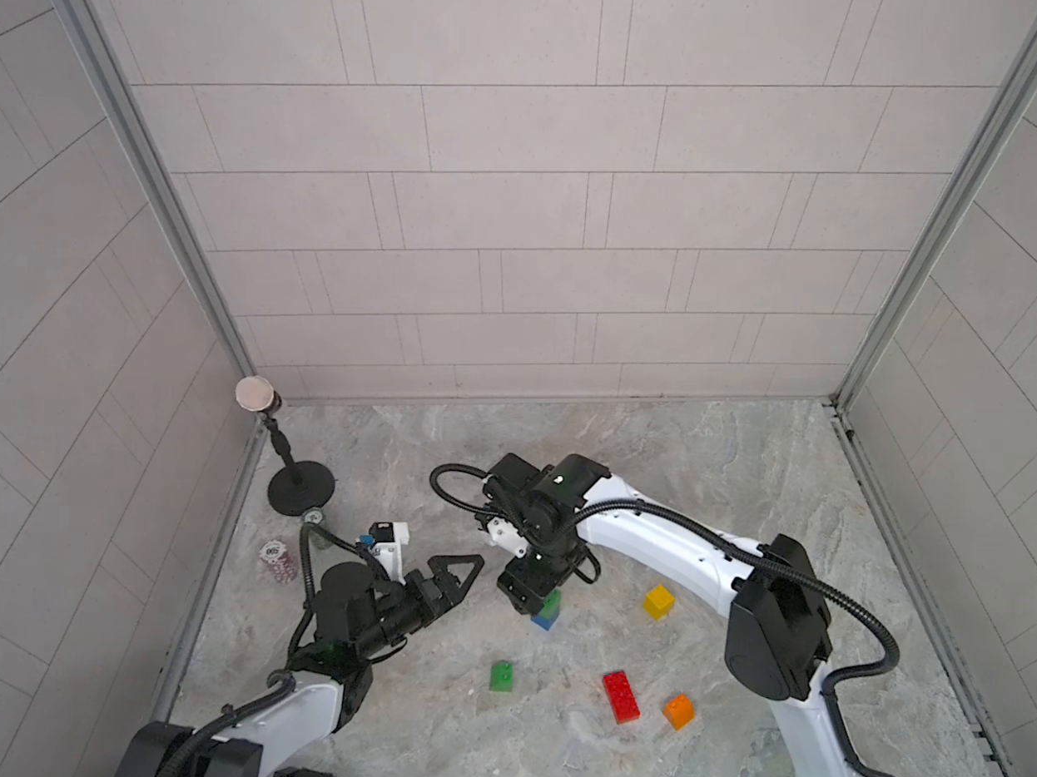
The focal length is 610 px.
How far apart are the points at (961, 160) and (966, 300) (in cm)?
20.5
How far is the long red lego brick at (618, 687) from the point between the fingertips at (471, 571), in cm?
25.8
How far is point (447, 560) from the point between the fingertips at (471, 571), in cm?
8.4
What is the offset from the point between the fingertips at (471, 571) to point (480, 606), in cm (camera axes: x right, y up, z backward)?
0.4, -7.4, -10.4
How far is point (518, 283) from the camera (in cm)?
105.6
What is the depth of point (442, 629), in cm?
91.1
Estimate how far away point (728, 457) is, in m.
1.13
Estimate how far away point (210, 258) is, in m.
1.00
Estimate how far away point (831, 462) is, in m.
1.12
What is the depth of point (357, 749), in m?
0.80
